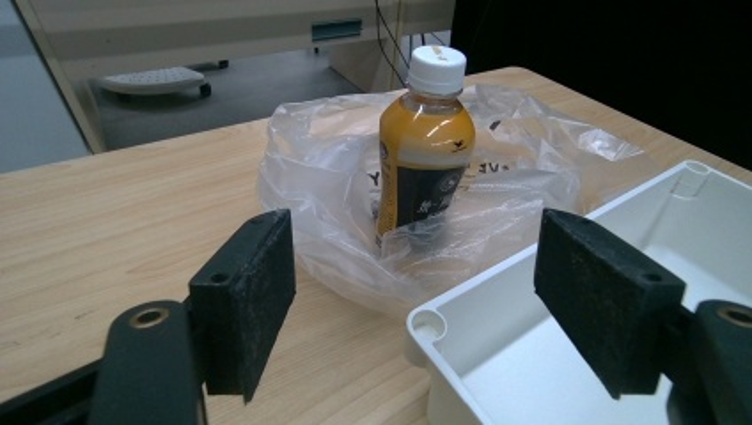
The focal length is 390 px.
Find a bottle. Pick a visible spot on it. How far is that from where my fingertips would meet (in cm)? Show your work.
Where the fingertips would meet: at (409, 238), depth ≈ 11.4 cm
Bottle: at (426, 128), depth ≈ 21.1 cm
Forward = object depth - fingertip depth = 21.1 - 11.4 = 9.7 cm
Right of the fingertips ≈ 1.8 cm
Down from the fingertips ≈ -5.4 cm
Distance = √(forward² + right² + down²) = √(9.7² + 1.8² + (-5.4)²) = 11.2 cm
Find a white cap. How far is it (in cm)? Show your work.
Pixel: (437, 62)
Opposite edges: (411, 66), (464, 73)
Size in the image = √((464 - 411)² + (73 - 66)²) = 53 px
True size ≈ 2.8 cm
Depth = focal length · true size / size in the image = 390 · 2.8 / 53 = 20.6 cm
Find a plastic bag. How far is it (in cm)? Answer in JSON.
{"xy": [543, 154], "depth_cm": 36.9}
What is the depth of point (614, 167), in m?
0.328
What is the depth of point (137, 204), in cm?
34.2
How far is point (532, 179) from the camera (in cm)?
23.5
